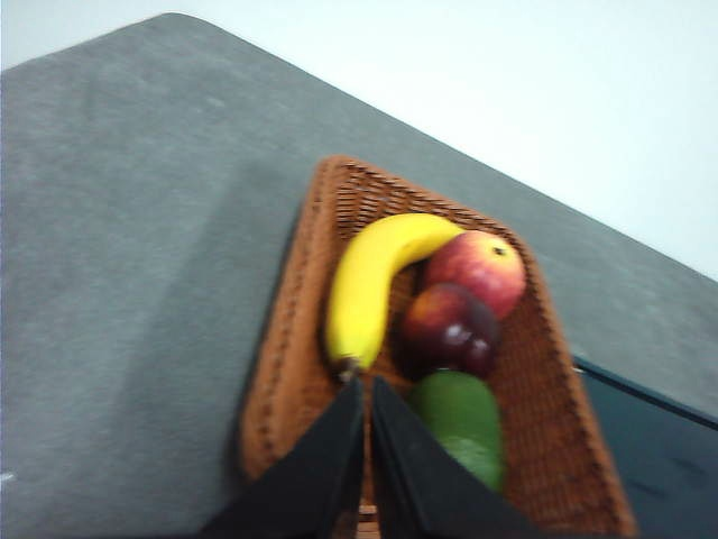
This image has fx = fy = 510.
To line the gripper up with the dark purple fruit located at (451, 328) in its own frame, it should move 1.9 inches to the right and 2.6 inches down.
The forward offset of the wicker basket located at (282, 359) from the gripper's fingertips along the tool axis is 3.7 inches.
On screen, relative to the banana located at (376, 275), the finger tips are lower.
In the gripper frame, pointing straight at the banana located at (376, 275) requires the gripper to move down.
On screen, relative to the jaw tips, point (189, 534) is lower.
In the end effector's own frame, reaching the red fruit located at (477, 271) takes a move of 2.9 inches to the right, 2.0 inches down and 8.6 inches forward.
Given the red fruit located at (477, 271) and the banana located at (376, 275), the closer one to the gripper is the banana.
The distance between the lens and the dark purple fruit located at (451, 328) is 11.9 inches.
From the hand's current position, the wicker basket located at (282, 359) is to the left.
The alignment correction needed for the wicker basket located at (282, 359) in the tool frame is 1.5 inches to the left and 1.8 inches down.
